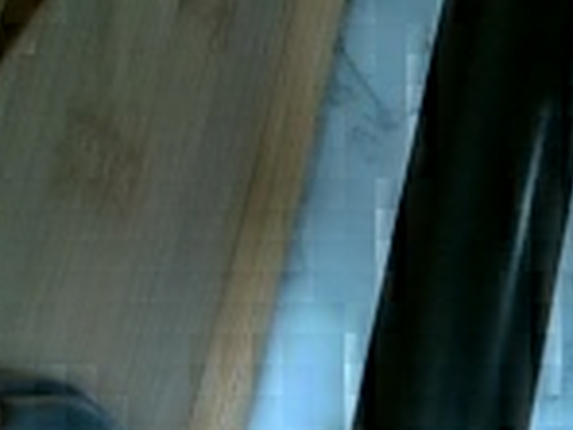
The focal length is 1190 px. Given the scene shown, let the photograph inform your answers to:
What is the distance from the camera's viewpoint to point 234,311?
0.218 meters

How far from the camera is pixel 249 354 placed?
0.219 meters

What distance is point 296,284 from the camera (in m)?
0.223

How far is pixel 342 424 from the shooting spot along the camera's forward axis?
0.213 m

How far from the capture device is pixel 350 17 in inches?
9.29

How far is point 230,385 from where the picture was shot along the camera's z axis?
8.55 inches

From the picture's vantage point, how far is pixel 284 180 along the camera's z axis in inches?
8.91

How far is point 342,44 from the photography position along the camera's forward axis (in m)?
0.235
